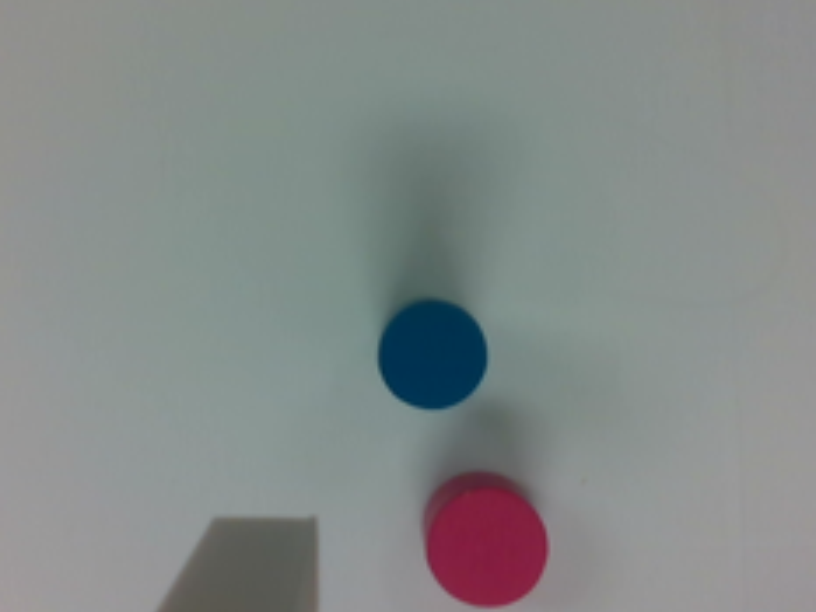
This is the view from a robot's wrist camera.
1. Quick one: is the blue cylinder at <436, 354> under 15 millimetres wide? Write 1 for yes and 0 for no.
0
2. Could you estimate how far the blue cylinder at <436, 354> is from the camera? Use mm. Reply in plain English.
Estimated at 281 millimetres.
